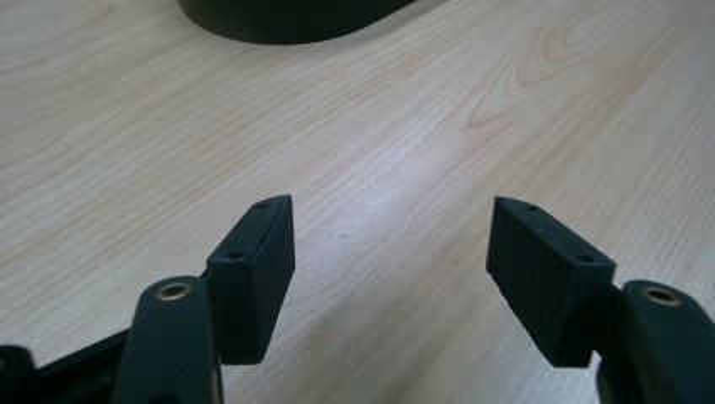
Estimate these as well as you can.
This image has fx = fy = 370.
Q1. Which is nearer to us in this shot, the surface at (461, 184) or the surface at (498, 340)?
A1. surface at (498, 340)

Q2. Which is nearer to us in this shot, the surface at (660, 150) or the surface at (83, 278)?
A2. surface at (83, 278)

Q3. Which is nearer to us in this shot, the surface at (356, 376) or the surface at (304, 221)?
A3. surface at (356, 376)

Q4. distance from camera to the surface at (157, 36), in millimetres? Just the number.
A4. 214

